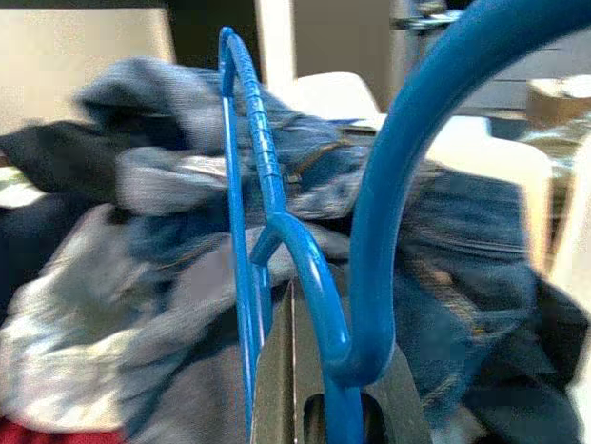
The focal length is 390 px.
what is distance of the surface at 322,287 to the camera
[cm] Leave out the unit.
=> 7.1
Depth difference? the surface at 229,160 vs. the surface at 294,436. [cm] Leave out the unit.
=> 12.6
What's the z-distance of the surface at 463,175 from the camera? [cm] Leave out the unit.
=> 22.8
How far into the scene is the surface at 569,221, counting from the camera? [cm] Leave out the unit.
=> 53.3
